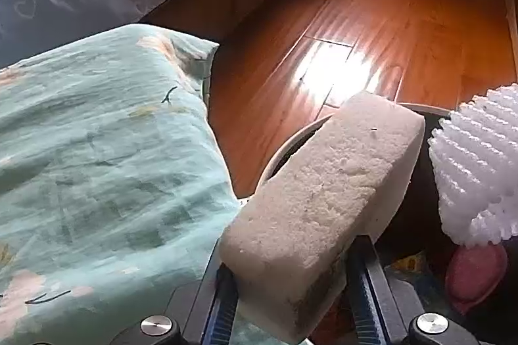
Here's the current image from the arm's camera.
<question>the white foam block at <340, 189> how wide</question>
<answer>2.8 cm</answer>
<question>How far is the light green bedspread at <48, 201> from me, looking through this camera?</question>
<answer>19.3 cm</answer>
